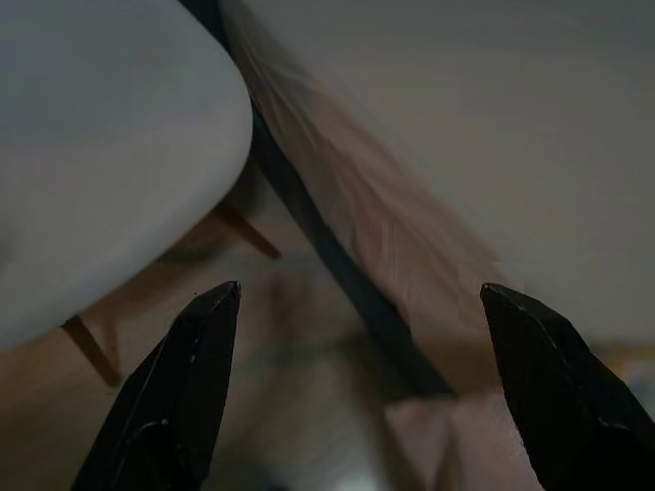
Query: camera to the floor at 306,409 distance pls
a) 345 mm
b) 230 mm
c) 517 mm
d) 775 mm
Result: d
Query: Is the spot at 341,239 nearer the camera than the spot at 148,250, or is it the reverse?
a) the spot at 341,239
b) the spot at 148,250
Result: b
Query: Based on this photo, what's the distance between the spot at 341,239 and the floor at 306,409?
a) 433 mm
b) 260 mm
Result: a
